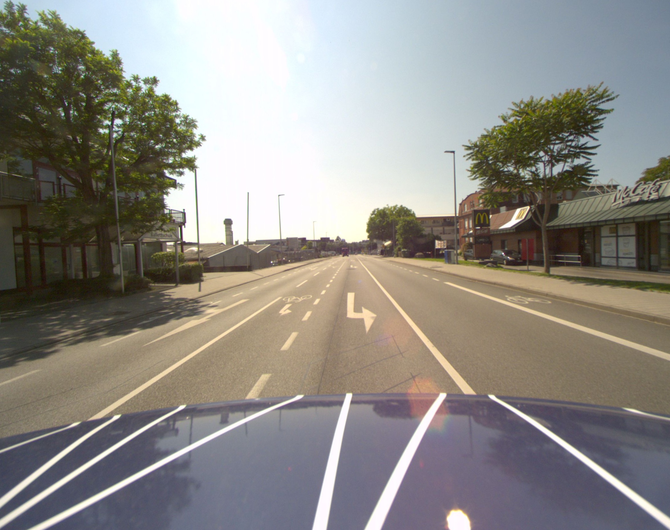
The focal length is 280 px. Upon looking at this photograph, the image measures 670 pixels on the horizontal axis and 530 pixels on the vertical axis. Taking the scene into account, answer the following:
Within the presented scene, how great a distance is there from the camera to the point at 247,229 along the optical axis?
2564cm

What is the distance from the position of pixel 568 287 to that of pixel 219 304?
12543mm

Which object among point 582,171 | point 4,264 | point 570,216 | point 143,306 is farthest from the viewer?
point 570,216

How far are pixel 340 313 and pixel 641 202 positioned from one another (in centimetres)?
2119

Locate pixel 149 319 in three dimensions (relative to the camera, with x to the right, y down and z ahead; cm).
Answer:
(-567, 165, 891)

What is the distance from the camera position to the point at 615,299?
727 cm

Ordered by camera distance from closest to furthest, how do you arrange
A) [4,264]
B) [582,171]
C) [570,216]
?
[582,171] < [4,264] < [570,216]

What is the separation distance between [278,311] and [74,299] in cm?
1026

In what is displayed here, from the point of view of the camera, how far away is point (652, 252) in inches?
625

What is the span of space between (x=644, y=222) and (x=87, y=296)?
99.8 ft

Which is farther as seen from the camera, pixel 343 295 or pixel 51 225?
pixel 51 225

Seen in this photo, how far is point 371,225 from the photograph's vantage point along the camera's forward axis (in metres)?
61.1

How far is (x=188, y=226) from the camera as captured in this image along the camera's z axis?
76.9 feet

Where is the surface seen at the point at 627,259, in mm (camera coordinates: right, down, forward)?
(19165, -340, 17098)

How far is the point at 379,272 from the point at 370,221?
42.5 meters

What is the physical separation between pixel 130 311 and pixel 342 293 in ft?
23.7

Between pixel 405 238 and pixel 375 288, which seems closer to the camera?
pixel 375 288

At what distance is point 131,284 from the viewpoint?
1267cm

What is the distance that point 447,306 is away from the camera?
790 cm

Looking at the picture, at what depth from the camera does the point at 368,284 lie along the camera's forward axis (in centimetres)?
1301

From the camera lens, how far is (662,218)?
1368 cm

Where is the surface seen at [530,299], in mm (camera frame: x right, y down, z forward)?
(6255, 1088, 8572)

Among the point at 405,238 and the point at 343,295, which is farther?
the point at 405,238
